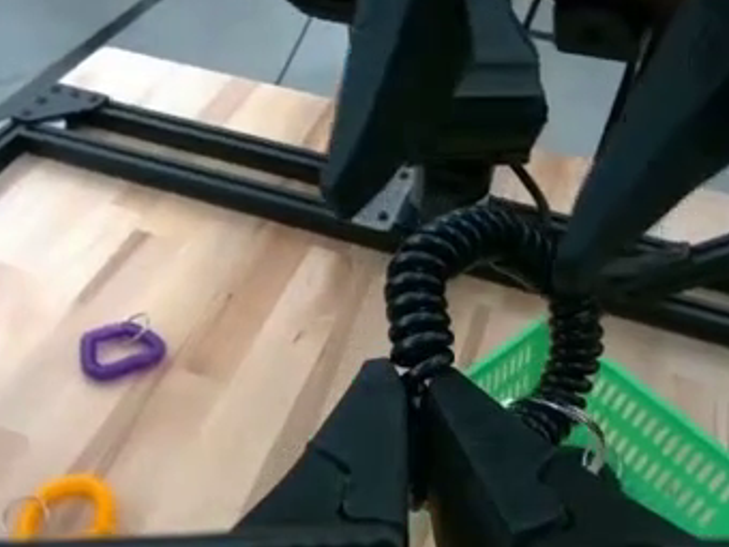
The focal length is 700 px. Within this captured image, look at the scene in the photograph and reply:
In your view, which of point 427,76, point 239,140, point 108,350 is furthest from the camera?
point 239,140

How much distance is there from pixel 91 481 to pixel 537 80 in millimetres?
344

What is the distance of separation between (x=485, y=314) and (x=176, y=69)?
401 millimetres

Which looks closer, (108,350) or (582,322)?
(582,322)

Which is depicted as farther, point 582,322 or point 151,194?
point 151,194

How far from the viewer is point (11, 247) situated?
51.1cm

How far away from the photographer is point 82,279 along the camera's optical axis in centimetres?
49.3

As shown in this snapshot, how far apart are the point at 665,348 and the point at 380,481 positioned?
457mm

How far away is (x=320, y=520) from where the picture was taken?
0.061 m

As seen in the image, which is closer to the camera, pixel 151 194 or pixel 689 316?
pixel 689 316

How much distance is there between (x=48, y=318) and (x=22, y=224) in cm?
10.5

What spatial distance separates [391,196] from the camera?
1.757ft

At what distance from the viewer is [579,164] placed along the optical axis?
624mm

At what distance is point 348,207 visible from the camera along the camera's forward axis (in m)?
0.137

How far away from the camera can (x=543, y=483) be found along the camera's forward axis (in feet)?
0.226

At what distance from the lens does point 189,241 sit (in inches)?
20.73

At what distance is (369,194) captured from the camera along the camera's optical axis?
0.138 metres

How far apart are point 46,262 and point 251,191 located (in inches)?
6.32

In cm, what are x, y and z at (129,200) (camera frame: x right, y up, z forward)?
(-18.9, 5.8, 55.5)

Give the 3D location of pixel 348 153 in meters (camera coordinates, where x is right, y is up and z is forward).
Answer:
(-0.003, 0.023, 0.133)

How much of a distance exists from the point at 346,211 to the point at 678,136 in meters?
0.061

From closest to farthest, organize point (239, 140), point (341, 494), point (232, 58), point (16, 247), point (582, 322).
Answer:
point (341, 494) < point (582, 322) < point (16, 247) < point (239, 140) < point (232, 58)

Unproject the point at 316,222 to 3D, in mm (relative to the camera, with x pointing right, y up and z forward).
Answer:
(-38, 39, 535)
